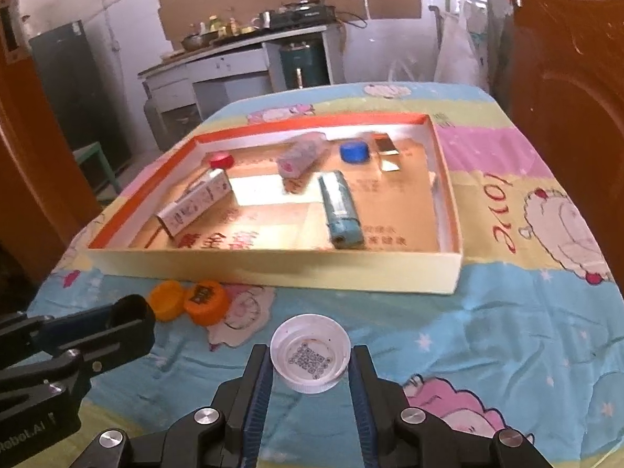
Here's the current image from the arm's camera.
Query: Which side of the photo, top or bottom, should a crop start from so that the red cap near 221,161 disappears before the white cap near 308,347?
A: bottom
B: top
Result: B
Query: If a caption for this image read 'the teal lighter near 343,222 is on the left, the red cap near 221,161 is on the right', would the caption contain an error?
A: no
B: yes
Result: B
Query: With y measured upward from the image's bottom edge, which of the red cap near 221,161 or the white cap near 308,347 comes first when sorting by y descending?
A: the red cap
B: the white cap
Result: A
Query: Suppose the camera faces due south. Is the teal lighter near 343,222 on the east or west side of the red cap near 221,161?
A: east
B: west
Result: B
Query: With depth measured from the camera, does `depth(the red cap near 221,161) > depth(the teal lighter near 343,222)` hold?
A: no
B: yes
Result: B
